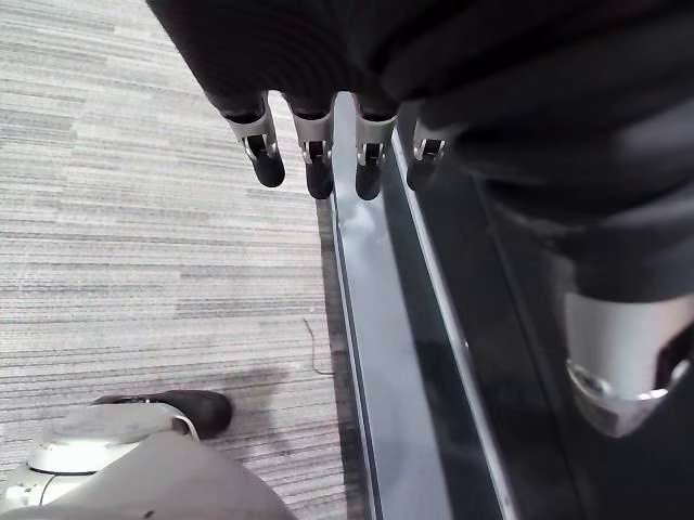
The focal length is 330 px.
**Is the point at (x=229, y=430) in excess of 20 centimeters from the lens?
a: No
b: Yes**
b

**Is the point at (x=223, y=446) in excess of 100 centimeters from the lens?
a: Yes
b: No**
b

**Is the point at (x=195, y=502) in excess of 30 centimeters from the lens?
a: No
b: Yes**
a

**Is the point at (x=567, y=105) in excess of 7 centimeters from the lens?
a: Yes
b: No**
b

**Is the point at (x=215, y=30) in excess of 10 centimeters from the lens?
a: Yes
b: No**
b

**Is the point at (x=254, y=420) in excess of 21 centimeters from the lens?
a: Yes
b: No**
a

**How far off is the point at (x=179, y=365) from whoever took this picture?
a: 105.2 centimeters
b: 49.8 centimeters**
b

